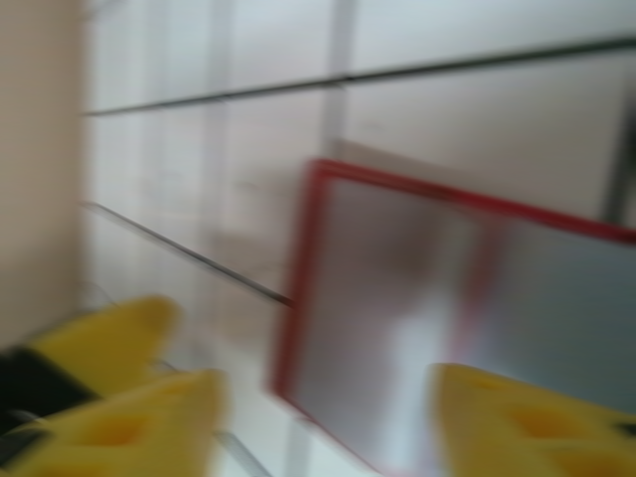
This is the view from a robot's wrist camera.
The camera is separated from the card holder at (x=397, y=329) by one hundred forty-one millimetres.
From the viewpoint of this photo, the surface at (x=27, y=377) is one hundred seventy-nine millimetres away.
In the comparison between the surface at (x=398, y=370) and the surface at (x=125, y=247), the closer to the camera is the surface at (x=398, y=370).
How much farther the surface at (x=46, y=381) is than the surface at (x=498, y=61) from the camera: seventy millimetres.
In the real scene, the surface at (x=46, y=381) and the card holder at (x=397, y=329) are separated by one hundred sixty-four millimetres, point to point.
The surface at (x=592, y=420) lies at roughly sixty-three millimetres from the camera.
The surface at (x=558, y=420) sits sixty-eight millimetres from the camera.
